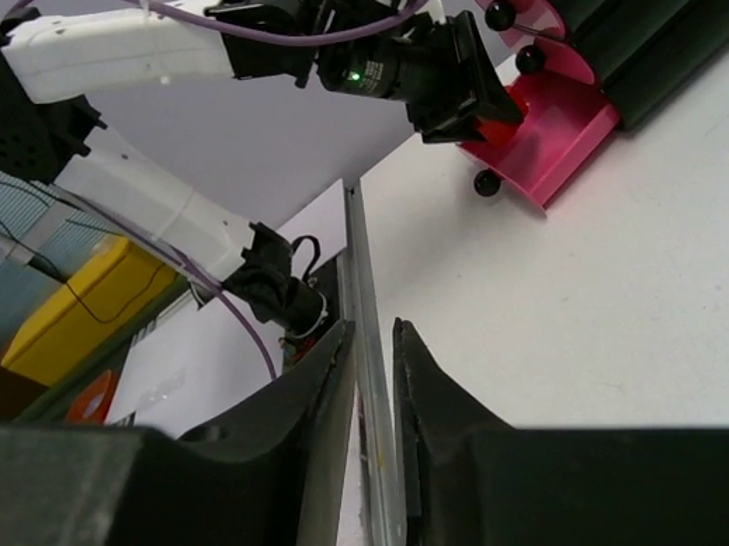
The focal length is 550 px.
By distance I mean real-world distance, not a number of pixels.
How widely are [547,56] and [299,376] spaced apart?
0.538 m

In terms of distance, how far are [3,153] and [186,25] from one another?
0.698ft

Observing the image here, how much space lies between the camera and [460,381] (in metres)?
0.506

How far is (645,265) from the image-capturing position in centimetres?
43.6

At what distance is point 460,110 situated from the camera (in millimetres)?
510

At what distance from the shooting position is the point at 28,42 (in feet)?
1.486

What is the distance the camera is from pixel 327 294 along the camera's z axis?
0.742 metres

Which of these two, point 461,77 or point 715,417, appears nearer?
point 715,417

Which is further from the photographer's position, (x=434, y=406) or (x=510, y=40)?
(x=510, y=40)

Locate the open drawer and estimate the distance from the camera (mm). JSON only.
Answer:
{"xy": [552, 135], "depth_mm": 602}

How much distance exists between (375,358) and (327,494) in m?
0.523

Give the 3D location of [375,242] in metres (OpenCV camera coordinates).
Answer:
(0.016, -0.042, 0.752)

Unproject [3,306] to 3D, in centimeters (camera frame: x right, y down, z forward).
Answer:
(-246.3, 23.0, 388.3)

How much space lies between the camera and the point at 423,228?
69.2cm

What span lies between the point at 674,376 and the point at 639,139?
256 mm

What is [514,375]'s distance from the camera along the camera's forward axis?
466 mm

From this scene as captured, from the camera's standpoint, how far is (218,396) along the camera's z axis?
2.647ft

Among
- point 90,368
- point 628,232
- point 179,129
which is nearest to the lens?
point 628,232
